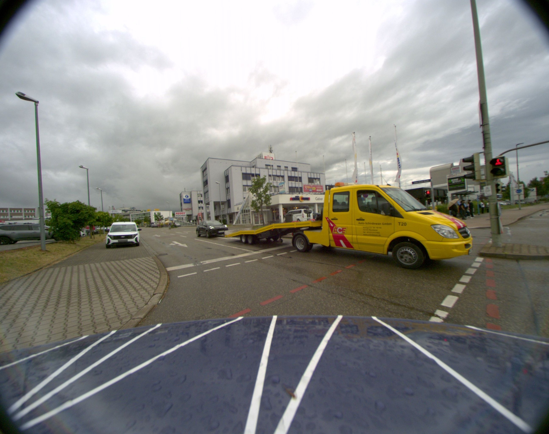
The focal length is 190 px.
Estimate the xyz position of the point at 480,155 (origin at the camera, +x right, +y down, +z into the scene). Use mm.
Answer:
(6319, -1956, 5950)

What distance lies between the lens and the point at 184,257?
8898 mm

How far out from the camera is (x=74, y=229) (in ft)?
44.1

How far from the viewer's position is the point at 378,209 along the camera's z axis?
5026 mm

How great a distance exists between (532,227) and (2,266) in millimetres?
24631

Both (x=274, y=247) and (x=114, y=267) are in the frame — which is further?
(x=274, y=247)

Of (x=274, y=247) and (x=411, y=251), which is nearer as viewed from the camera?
(x=411, y=251)

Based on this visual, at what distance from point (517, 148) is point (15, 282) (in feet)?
88.3

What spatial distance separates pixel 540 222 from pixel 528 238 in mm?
9578

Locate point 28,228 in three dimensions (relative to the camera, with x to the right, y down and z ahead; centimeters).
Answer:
(-2028, 73, 1584)

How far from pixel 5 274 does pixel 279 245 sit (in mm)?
9574

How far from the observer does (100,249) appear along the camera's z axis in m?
13.5

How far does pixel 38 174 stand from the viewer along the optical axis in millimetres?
9288

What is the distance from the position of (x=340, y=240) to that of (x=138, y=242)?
13.7 m

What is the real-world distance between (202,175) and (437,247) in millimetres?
57499

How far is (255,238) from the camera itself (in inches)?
399

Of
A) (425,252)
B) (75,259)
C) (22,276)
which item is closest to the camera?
(425,252)

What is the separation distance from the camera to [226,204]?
5050 centimetres

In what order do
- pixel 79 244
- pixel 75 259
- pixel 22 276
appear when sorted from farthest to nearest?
1. pixel 79 244
2. pixel 75 259
3. pixel 22 276

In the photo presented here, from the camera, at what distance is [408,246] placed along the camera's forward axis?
4571 mm

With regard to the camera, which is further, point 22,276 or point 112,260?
point 112,260

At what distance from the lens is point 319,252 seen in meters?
7.71

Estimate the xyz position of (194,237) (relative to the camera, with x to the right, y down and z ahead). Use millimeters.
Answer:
(-7814, 1782, 18553)
